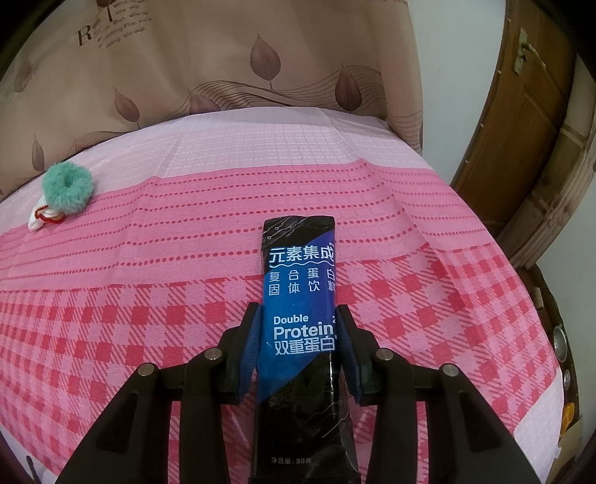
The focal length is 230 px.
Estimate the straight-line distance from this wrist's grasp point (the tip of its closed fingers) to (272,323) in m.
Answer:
0.03

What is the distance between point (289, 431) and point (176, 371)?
0.163 ft

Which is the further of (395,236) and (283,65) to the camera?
(283,65)

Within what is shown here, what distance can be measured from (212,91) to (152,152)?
0.521ft

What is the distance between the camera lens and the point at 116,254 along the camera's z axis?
13.7cm

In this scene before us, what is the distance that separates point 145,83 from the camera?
0.778 feet

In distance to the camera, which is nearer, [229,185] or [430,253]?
[430,253]

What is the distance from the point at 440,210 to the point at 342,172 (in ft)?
0.35

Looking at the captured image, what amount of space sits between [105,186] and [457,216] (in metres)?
0.40

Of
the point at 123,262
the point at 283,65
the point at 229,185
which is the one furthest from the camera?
the point at 283,65

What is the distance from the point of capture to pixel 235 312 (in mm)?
122

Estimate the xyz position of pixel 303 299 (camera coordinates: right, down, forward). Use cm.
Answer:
(0.3, 2.3, 11.0)

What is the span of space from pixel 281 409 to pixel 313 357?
0.089ft

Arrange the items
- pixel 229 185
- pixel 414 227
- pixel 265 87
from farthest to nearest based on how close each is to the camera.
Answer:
pixel 265 87 > pixel 229 185 > pixel 414 227

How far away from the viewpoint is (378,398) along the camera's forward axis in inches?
2.39

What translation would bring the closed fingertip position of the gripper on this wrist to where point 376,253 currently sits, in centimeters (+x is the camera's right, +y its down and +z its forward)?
(5.4, -3.5, 2.4)

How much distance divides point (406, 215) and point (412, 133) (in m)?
0.20

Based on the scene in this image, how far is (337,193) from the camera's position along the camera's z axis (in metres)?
0.20

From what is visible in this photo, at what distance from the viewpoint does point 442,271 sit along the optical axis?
5.29 inches

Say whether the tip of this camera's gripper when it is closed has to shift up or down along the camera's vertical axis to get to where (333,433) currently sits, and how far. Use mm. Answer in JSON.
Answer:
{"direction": "down", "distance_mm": 34}

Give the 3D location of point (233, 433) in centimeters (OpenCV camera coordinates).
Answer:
(-3.0, 8.6, 8.1)

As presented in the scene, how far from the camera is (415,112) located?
0.843 ft

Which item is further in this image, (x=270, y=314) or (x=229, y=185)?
(x=229, y=185)

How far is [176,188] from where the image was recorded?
0.19m

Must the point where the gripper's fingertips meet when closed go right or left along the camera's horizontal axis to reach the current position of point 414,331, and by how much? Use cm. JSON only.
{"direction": "right", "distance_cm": 6.7}

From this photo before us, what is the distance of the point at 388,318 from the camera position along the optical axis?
12.2 cm

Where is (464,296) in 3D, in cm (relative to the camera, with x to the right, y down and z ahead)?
(12.0, 3.2, 13.1)
